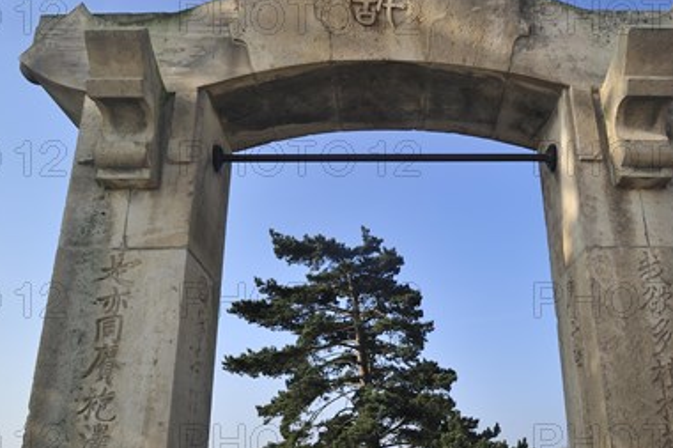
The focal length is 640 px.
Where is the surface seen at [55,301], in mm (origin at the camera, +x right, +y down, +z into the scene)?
(-1687, 465, 3904)

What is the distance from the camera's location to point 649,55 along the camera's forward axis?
3822mm

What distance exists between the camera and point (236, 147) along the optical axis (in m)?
5.20

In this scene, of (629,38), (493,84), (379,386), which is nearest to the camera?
(629,38)

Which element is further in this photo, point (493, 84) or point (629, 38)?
point (493, 84)

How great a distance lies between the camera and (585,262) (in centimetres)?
384

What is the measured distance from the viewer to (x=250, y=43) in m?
4.42

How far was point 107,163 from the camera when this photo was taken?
158 inches

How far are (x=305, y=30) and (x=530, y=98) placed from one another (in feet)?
5.50

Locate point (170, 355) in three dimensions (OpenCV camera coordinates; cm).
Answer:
(-94, 74, 368)

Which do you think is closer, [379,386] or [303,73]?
[303,73]

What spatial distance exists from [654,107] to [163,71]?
10.6 ft

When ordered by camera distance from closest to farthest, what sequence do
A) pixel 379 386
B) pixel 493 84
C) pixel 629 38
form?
pixel 629 38, pixel 493 84, pixel 379 386

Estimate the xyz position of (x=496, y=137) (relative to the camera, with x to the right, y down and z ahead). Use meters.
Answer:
(1.30, -0.71, 5.12)

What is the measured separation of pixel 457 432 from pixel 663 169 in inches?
804

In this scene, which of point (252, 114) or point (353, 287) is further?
point (353, 287)

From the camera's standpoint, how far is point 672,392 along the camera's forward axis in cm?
354

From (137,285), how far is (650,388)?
302 centimetres

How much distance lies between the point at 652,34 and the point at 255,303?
23156 millimetres

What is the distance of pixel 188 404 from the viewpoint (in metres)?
3.91

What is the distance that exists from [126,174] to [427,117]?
7.53ft

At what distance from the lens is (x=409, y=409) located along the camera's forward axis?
23612mm

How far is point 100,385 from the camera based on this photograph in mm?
3689
